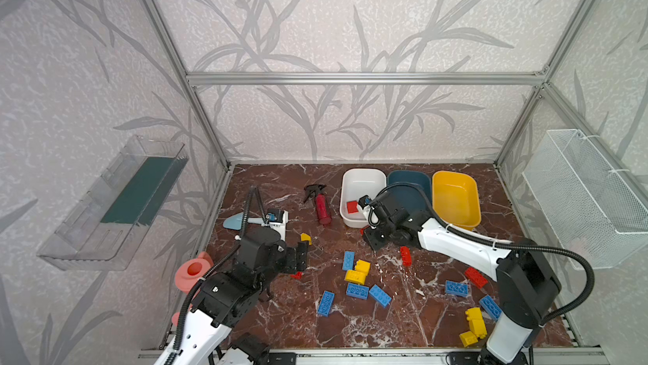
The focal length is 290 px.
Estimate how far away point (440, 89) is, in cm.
102.0
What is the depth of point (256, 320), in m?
0.827
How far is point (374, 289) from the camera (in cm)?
87.3
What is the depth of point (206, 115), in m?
1.062
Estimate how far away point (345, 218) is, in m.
0.980
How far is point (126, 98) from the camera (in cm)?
73.8
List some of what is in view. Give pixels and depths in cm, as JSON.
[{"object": "yellow curved brick", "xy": [356, 276], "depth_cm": 89.2}, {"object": "yellow square brick", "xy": [361, 265], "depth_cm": 91.1}, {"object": "blue brick", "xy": [325, 304], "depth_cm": 83.8}, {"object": "blue brick", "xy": [382, 297], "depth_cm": 86.0}, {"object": "blue brick upright", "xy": [348, 259], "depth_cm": 95.0}, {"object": "white wire basket", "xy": [588, 223], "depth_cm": 79.3}]
